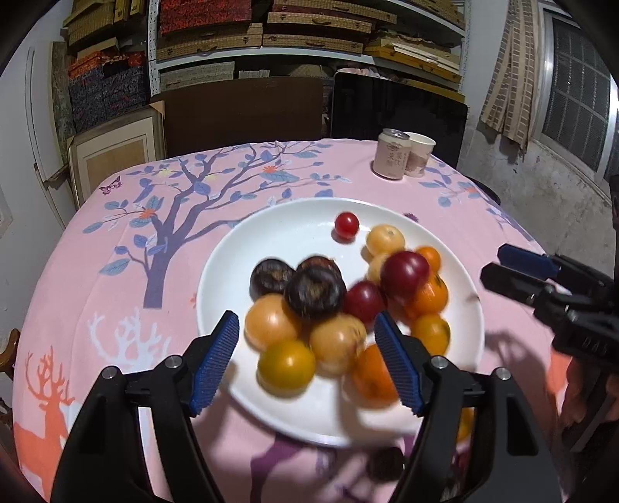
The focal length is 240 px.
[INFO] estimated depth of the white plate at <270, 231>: 25.6 cm
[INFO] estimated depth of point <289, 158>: 44.7 cm
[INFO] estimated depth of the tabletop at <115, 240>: 25.7 cm
